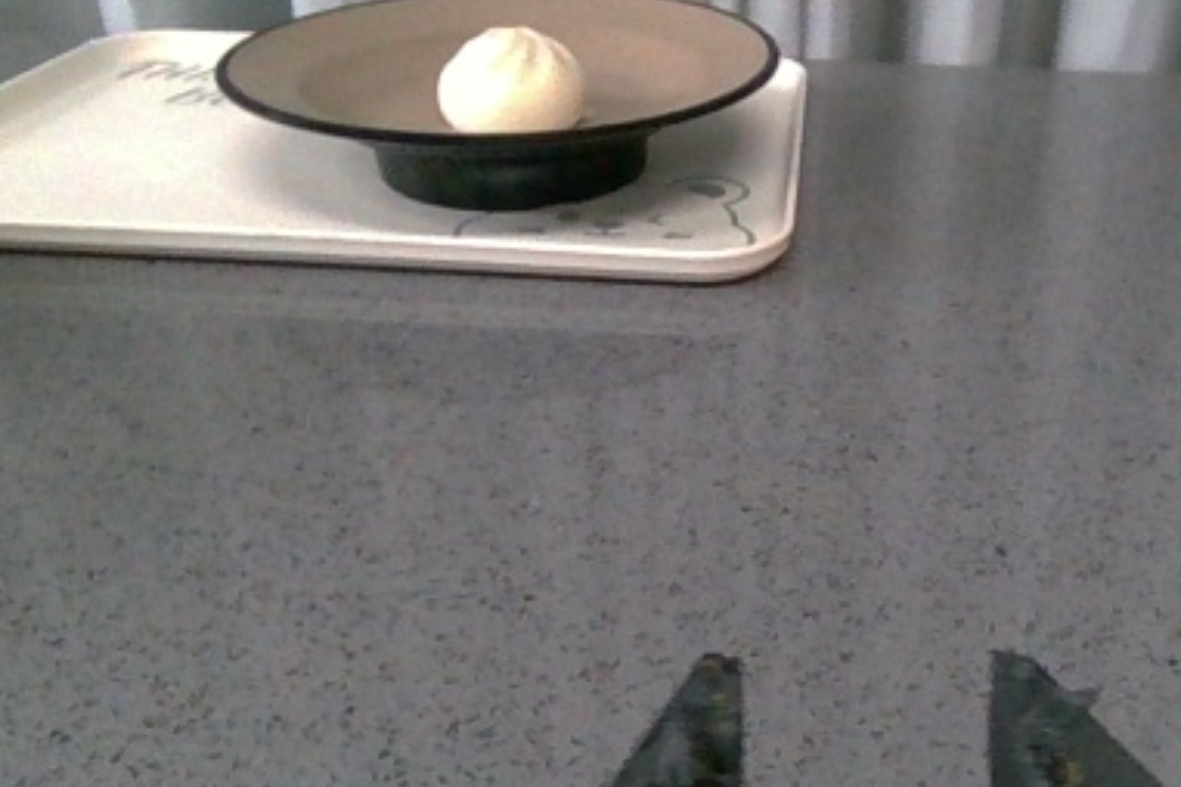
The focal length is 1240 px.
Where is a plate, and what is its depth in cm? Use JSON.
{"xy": [348, 72], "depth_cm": 54.0}
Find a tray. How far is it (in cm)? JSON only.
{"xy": [113, 147], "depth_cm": 55.7}
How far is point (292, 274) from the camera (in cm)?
44.5
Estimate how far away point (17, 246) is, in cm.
45.6
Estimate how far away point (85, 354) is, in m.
0.39
